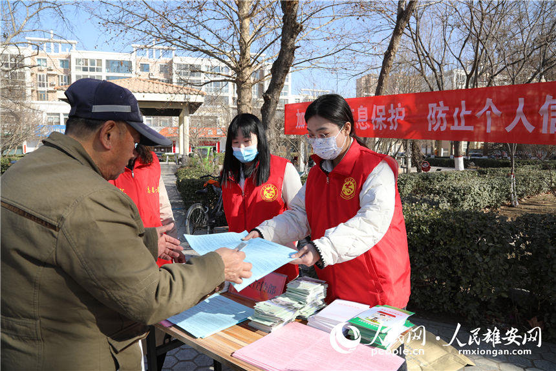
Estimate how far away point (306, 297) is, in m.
1.894
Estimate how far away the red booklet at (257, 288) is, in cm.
214.6
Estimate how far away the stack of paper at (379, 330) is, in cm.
159.2
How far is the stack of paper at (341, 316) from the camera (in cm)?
176.6
